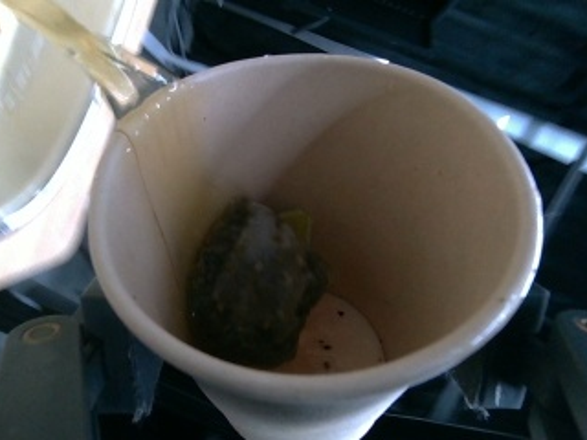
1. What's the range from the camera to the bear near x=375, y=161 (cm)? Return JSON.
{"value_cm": null}
2. Quick one: the point at x=50, y=63 or the cup near x=422, y=184, which is farther out from the camera? Return JSON.
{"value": "point at x=50, y=63"}
